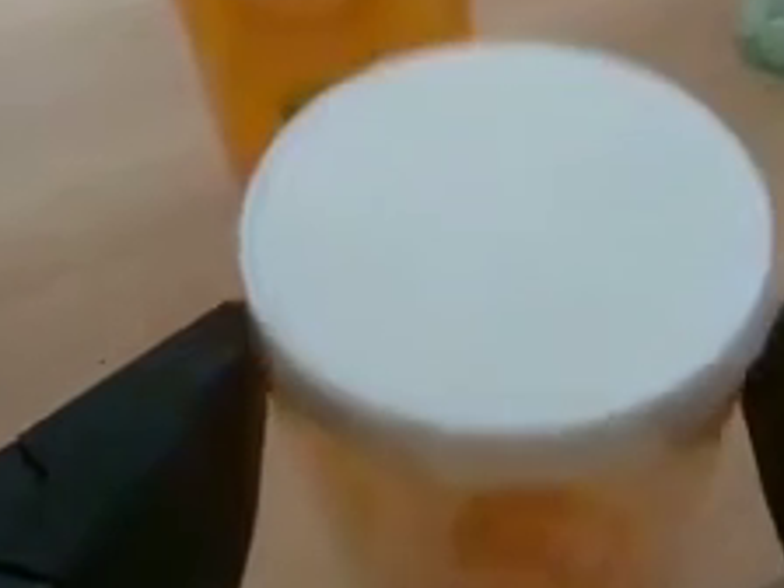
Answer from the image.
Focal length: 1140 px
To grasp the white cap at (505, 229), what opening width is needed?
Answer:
4.5 centimeters
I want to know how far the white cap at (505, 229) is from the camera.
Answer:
9.9 centimeters
